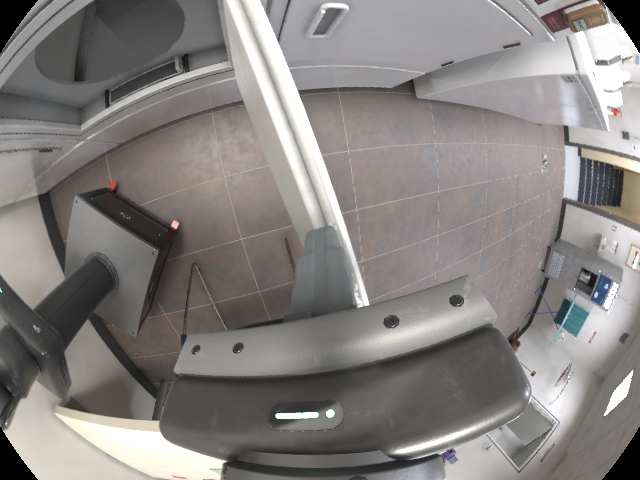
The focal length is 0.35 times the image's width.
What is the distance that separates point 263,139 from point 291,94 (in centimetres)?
24.7

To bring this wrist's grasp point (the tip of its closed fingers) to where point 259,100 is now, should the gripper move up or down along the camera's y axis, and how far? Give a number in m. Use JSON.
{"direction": "up", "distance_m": 0.163}

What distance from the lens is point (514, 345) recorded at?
278.1 cm

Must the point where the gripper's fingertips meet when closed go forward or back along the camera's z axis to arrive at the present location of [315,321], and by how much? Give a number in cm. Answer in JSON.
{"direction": "back", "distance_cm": 8.7}

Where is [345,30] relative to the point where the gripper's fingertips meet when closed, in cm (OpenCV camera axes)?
(5.7, -49.1, 20.2)

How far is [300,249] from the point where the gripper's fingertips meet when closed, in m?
0.986

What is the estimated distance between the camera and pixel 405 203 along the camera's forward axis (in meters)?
1.225

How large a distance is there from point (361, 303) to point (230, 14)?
1.257 feet

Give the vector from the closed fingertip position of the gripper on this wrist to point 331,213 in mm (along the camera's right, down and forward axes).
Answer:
(9, -25, 60)

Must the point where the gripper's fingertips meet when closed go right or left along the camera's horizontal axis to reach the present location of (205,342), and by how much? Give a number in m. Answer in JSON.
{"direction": "left", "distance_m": 0.046}

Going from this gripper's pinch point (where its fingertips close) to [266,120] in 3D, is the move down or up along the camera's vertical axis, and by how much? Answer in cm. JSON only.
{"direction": "up", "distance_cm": 14.3}

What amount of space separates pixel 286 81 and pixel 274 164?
233 millimetres

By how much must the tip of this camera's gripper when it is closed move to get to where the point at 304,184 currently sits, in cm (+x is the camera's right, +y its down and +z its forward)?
(-1.9, -5.7, 7.2)

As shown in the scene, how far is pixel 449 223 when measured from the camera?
1.386 meters

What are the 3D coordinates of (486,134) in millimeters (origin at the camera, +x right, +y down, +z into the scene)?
(1289, -817, 1253)

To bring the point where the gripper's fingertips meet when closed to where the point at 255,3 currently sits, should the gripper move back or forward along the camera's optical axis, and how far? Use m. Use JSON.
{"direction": "back", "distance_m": 0.040}

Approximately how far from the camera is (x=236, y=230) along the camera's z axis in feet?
3.310

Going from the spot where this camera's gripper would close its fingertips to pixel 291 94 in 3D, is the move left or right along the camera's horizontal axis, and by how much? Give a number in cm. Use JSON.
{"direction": "left", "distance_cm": 2.6}

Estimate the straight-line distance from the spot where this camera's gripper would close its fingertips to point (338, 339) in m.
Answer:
0.100

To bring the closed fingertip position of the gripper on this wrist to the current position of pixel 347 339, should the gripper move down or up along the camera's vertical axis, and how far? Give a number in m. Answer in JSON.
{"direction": "down", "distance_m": 0.028}
